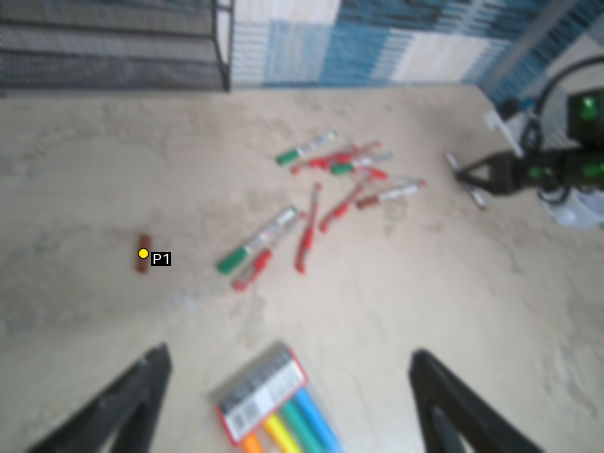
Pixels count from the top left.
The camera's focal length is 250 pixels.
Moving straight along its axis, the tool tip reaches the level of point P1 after 7.7 inches.
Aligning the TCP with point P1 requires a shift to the left.
